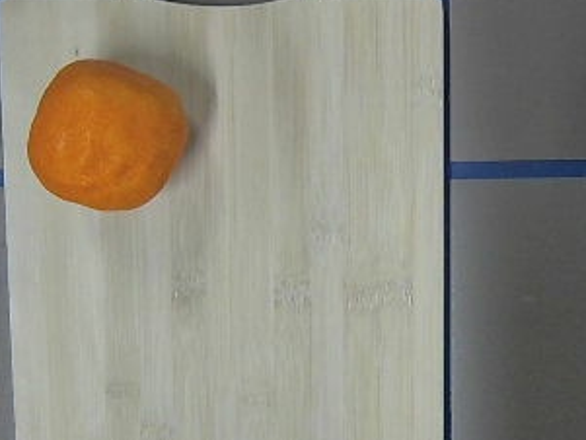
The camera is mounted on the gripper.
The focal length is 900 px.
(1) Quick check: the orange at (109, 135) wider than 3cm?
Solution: Yes.
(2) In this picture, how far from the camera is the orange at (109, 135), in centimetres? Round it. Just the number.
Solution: 42
